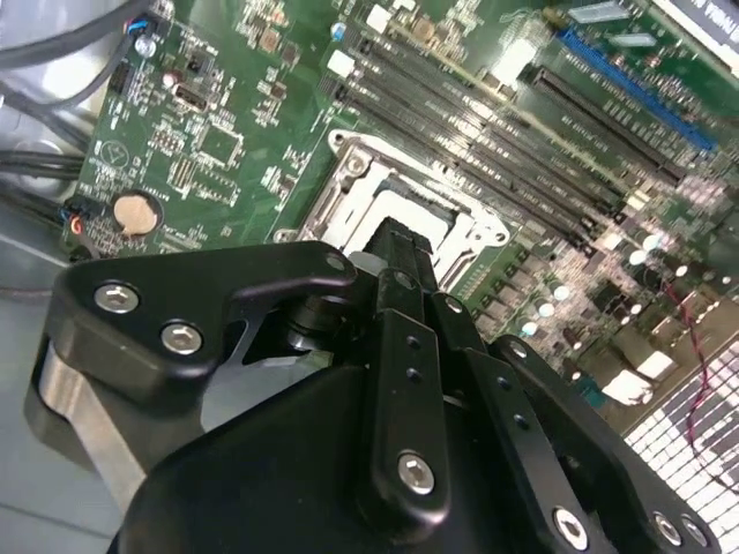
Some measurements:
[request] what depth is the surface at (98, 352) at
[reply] Close to 2.6 in.
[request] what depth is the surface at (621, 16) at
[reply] Close to 5.5 in.
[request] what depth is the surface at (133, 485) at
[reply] Close to 2.5 in.
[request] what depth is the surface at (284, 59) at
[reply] Close to 7.7 in.
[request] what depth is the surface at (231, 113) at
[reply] Close to 8.0 in.
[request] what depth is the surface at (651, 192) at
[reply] Close to 8.9 in.
